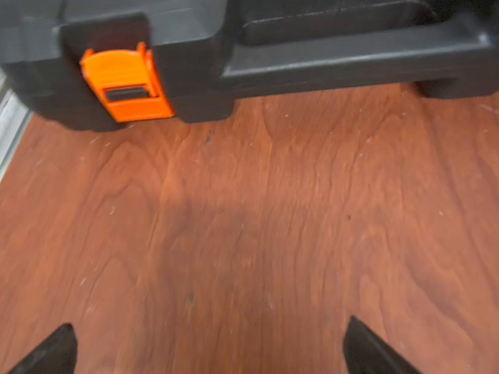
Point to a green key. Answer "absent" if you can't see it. absent
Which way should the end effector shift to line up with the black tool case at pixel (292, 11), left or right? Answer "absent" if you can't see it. Right.
